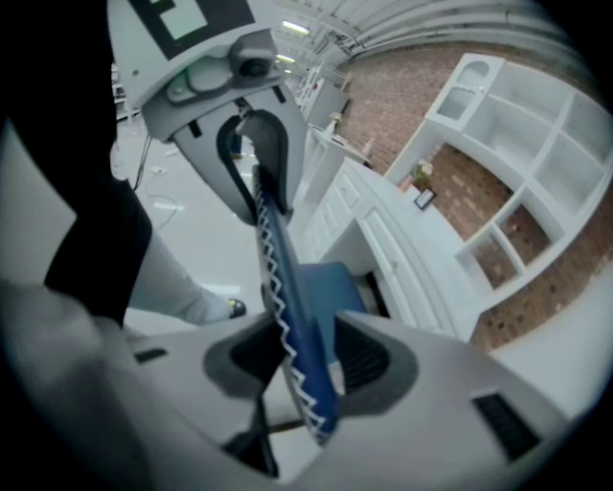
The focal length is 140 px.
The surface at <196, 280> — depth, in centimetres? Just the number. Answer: 70.5
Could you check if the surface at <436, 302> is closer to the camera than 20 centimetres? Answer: No
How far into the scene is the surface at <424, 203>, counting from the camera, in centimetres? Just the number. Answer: 83.3
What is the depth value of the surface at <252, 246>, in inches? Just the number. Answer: 39.8
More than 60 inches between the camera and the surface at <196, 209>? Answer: No
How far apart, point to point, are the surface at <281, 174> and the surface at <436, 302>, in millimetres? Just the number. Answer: 483
